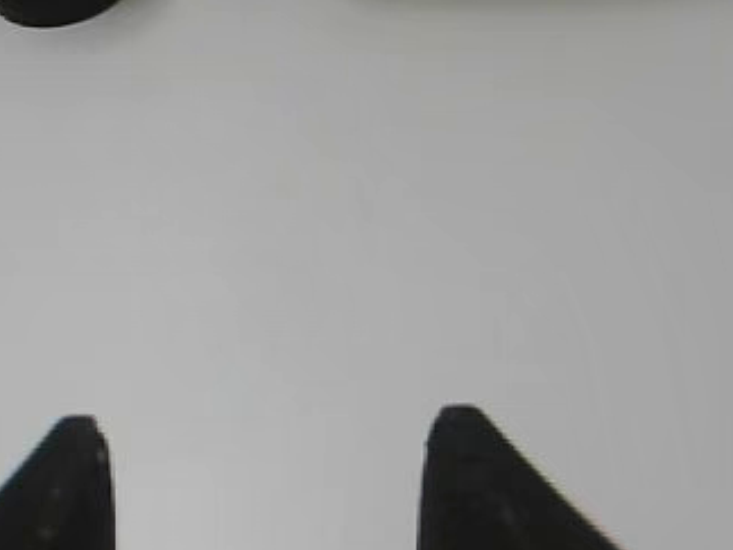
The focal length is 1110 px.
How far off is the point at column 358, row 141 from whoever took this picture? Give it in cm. 45.9 cm
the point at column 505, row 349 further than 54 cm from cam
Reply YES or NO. NO
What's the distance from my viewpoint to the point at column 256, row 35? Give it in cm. 50.5 cm
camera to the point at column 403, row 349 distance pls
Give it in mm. 396 mm
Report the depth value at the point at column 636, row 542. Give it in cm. 34.8 cm
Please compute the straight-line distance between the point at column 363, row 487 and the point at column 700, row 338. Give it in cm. 12.7 cm
